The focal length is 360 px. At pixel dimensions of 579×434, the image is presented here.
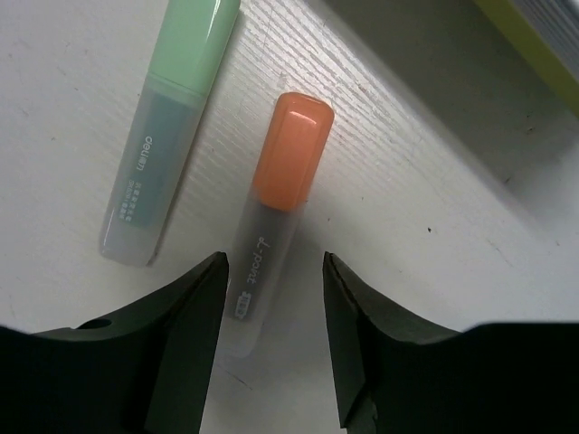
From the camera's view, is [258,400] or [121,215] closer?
[121,215]

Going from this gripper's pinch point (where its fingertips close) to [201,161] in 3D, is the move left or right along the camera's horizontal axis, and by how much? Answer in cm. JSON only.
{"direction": "left", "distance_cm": 3.2}

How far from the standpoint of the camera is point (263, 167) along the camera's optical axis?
140 mm

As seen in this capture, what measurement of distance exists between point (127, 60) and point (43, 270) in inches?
4.04

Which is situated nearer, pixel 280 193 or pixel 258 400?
pixel 280 193

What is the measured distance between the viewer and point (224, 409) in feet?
0.596

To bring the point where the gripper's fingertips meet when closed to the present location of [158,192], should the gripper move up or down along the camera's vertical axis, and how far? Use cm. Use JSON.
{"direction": "up", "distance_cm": 2.9}

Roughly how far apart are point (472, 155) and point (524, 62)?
0.042 meters

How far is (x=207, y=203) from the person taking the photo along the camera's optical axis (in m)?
0.156

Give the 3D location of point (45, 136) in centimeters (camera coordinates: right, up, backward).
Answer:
(-10.4, 3.6, -14.9)

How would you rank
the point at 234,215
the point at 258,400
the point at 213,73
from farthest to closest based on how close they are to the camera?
the point at 258,400 > the point at 234,215 > the point at 213,73

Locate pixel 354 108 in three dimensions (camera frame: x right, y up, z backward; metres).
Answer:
(0.027, 0.047, -0.148)

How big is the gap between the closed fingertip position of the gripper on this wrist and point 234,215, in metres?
0.028

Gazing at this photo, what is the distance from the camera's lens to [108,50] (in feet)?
0.463

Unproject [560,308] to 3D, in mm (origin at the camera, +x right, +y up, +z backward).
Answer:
(132, -42, -171)

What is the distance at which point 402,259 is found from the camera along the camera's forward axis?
0.538 ft

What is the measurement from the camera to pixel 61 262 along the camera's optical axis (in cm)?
16.2

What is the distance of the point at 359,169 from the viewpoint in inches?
6.06

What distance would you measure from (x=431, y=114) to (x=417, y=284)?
77mm

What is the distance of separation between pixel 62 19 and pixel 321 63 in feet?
0.340

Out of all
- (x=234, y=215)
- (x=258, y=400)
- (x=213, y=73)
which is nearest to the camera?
(x=213, y=73)

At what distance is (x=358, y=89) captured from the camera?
0.479 feet

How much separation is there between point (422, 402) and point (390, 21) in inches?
5.52

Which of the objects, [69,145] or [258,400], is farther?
[258,400]

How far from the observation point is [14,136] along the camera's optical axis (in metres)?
0.148

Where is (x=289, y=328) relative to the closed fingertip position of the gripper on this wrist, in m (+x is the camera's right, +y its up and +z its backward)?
(0.006, -0.035, -0.022)
